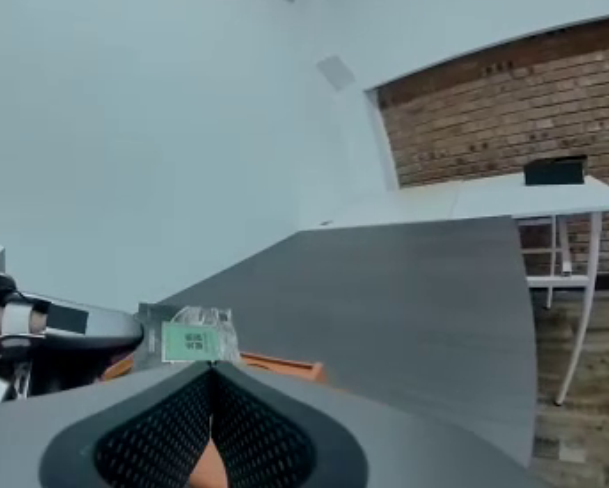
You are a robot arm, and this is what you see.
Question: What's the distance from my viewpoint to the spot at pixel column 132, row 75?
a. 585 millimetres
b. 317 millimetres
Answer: a

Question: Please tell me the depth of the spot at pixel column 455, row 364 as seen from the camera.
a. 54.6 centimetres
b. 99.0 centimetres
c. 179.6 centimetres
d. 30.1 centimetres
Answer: d

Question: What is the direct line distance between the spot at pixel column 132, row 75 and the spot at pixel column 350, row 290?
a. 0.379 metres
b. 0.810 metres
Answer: b

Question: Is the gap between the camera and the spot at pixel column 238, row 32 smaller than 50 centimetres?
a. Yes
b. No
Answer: b

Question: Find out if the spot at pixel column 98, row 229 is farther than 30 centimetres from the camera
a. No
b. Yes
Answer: b

